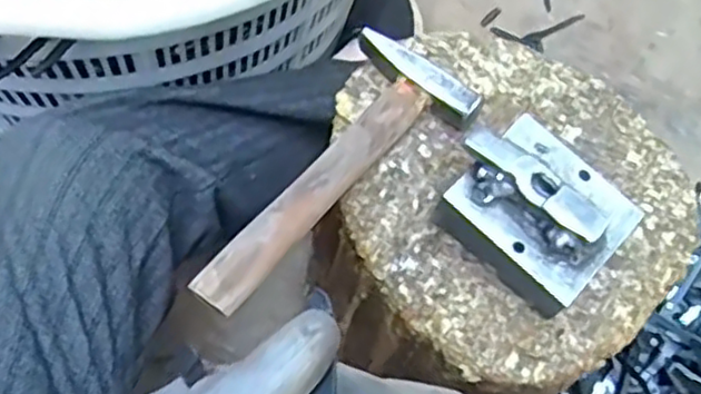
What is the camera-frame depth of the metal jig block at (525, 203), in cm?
43.3
